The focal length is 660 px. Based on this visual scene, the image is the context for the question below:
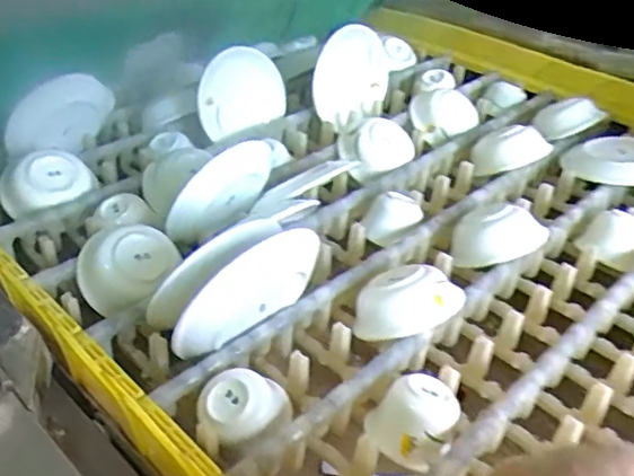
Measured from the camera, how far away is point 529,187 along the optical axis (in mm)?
921

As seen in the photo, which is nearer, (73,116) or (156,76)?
(73,116)

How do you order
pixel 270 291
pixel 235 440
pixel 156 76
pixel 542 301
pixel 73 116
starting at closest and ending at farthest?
pixel 235 440 < pixel 270 291 < pixel 542 301 < pixel 73 116 < pixel 156 76

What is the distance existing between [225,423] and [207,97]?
21.17 inches

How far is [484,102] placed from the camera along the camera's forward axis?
1076 mm

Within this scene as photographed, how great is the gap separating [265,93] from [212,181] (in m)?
0.34

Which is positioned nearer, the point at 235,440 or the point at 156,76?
the point at 235,440

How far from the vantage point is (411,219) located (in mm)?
813

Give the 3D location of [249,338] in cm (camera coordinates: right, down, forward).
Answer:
(-6.1, 9.2, 60.6)

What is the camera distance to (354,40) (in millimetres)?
1005

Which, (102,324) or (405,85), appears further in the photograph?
(405,85)

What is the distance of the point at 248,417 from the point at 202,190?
0.862 feet

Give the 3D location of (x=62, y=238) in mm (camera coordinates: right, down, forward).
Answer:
(-314, 1, 820)

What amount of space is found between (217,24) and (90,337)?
62.8 cm

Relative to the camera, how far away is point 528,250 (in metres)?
0.73

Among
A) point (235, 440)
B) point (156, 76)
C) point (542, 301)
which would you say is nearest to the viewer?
point (235, 440)

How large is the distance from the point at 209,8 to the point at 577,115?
578 millimetres

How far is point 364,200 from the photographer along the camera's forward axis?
2.717 ft

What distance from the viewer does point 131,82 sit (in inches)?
40.59

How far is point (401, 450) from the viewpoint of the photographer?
21.14 inches

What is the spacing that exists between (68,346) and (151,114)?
0.54 meters

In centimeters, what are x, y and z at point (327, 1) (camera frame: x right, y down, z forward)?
(1.9, -42.5, 119.5)

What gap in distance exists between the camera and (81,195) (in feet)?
2.70
